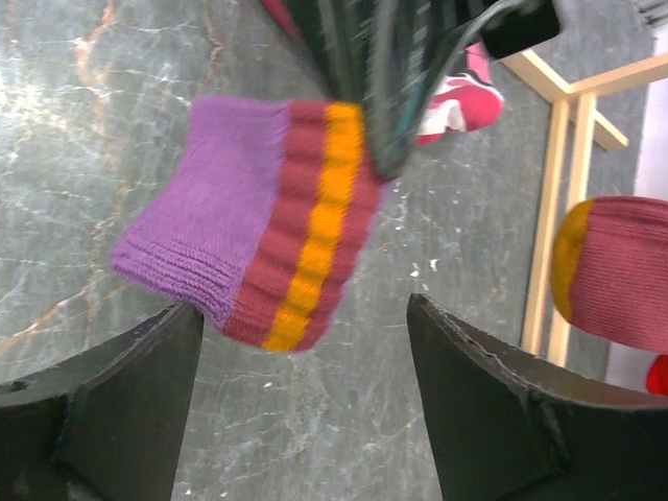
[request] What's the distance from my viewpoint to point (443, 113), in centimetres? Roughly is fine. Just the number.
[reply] 34
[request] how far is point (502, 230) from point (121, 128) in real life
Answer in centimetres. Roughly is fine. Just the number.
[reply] 36
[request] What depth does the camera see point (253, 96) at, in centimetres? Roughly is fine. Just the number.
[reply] 30
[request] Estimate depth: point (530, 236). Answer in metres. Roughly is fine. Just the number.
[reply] 0.49
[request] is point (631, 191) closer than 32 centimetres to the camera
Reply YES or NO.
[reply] NO
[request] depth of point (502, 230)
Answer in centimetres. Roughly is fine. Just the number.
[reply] 46
